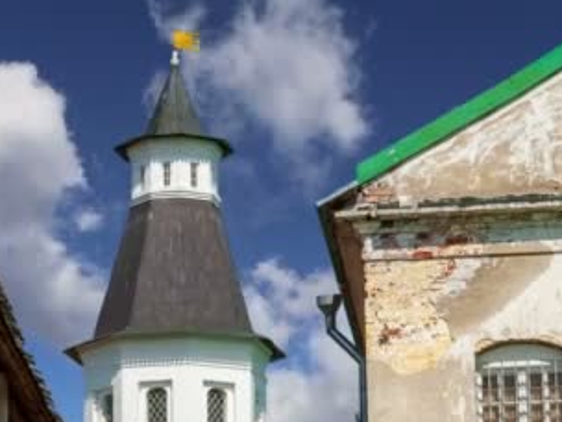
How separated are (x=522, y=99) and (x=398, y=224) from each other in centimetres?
167

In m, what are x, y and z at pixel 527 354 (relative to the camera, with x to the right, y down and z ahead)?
(2.27, 1.32, 17.46)

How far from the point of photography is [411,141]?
58.9ft

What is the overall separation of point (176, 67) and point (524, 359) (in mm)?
40332

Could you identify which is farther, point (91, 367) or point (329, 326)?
point (91, 367)

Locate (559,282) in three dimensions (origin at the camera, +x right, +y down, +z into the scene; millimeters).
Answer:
(2552, 654, 17430)

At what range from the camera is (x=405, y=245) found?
1773 cm

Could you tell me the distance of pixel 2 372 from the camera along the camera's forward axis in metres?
14.1

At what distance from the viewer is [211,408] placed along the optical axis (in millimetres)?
52418

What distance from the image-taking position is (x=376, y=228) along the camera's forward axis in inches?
700

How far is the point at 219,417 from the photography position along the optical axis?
52.6 meters

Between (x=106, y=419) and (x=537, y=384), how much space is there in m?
35.7

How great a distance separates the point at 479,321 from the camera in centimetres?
1745

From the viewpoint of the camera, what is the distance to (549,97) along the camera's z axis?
17.8 metres

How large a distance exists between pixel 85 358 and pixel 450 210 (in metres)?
36.0

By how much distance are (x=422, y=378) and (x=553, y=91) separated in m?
2.96

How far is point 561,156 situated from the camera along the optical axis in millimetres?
17701

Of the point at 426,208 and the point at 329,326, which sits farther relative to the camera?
the point at 329,326

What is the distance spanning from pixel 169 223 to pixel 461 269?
35.9 metres

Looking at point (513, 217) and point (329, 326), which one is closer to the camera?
point (513, 217)

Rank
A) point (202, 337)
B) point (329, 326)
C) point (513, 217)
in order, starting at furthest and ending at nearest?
point (202, 337) > point (329, 326) > point (513, 217)

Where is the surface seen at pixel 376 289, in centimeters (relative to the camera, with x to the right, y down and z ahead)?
(88, 73, 1766)

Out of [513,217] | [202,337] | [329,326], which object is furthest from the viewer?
[202,337]
